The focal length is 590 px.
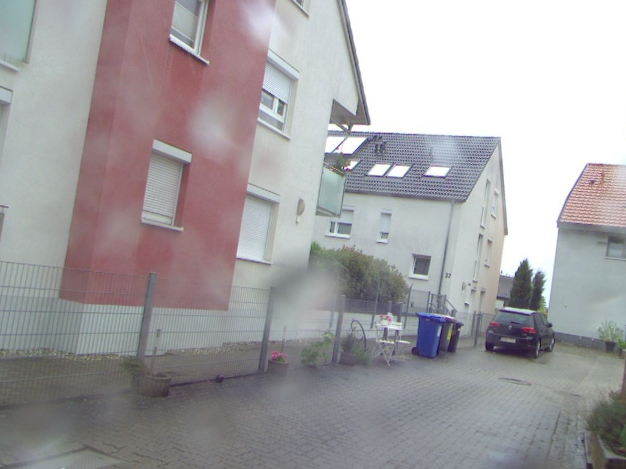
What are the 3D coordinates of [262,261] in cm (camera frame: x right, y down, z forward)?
(-108, 58, 1339)

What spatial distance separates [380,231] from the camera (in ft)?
92.7

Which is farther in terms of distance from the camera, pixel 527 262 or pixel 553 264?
pixel 527 262

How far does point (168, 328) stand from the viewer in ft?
33.9

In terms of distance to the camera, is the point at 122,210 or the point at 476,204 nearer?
the point at 122,210

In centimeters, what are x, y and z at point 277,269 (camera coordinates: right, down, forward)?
(-79, 79, 1393)

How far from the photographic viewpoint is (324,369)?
10.0m

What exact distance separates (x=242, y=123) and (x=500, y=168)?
23.5 m

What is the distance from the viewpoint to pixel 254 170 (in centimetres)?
1287

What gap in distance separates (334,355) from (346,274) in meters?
6.25

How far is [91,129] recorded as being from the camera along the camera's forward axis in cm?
923

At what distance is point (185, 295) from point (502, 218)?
26637mm

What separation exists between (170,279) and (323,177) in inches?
251

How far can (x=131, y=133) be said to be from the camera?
30.6 ft

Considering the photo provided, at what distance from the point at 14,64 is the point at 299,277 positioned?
7.99m

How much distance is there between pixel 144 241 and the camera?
9.72 m

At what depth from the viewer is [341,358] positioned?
1093 centimetres

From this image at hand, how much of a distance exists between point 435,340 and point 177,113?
818cm

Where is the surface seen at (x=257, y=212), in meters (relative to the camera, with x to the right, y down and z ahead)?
(-1.18, -0.46, 13.37)

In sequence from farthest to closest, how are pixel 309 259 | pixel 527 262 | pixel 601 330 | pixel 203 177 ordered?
pixel 527 262
pixel 601 330
pixel 309 259
pixel 203 177

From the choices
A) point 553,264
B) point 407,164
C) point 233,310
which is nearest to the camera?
point 233,310

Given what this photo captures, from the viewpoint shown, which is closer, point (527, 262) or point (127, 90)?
point (127, 90)

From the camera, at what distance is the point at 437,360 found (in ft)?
47.6
